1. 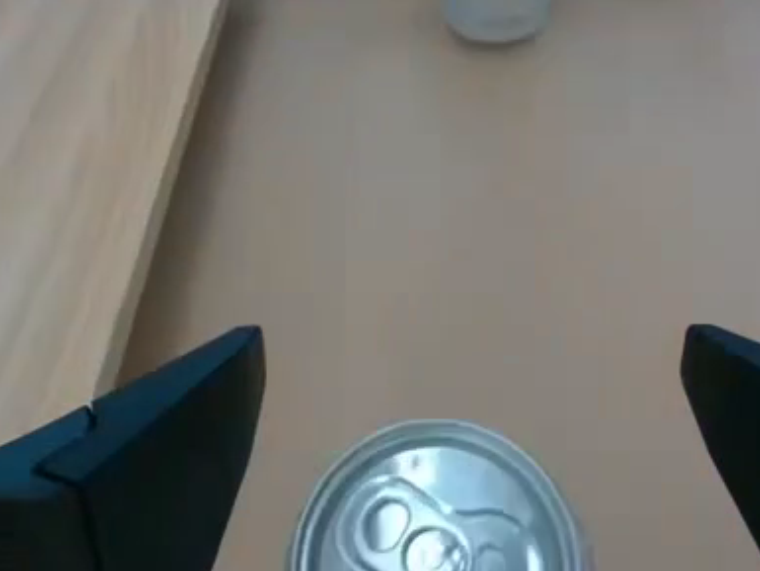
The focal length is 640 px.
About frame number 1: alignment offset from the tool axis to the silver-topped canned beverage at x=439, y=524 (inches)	left: 0.2 and down: 1.7
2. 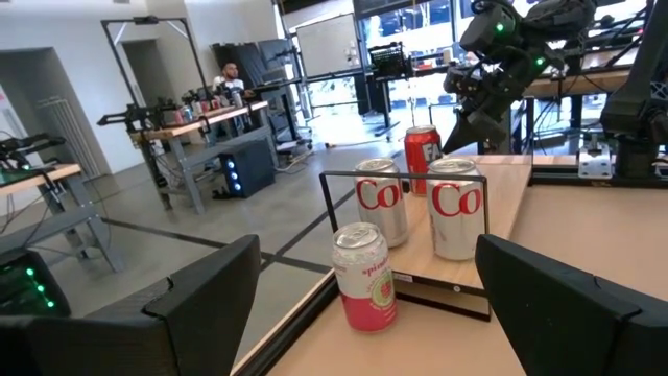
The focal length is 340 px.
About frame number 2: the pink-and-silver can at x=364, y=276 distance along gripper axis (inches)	8.5
